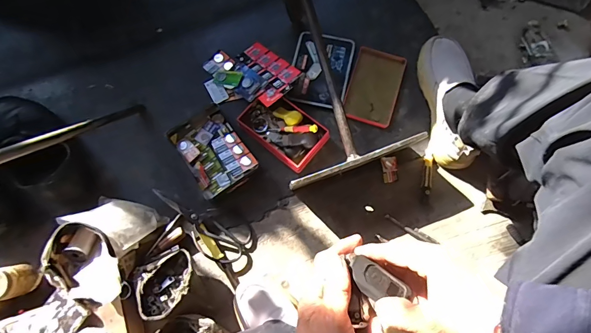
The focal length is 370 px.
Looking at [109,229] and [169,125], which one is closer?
[109,229]

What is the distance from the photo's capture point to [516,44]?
2.432ft

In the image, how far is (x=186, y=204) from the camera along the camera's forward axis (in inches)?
25.85

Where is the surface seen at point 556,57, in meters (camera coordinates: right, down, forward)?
(0.528, -0.220, 0.738)

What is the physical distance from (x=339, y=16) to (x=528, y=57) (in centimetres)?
39.0

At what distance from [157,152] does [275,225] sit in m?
0.26

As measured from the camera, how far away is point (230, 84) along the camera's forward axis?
27.74 inches

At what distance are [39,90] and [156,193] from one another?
0.32 meters

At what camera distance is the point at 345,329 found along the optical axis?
0.957 feet

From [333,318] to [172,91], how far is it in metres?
0.57

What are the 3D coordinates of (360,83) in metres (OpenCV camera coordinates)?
(0.127, -0.161, 0.713)

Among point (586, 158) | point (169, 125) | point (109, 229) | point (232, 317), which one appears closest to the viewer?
point (586, 158)

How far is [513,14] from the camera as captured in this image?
75.2 centimetres

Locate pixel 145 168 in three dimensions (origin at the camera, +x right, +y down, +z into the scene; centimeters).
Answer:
(-27.7, 0.4, 67.6)

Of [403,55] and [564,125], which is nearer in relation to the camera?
[564,125]

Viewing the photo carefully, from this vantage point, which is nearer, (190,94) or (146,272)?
(146,272)

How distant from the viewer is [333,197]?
678 millimetres

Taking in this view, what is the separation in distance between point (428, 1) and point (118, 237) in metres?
0.74

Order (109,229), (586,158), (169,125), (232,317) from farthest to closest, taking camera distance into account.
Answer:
(169,125) > (232,317) > (109,229) > (586,158)

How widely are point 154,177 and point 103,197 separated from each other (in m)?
0.10

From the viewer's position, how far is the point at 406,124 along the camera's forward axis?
2.317ft

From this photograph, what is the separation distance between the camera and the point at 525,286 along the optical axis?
0.28m

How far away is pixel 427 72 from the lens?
0.70 meters
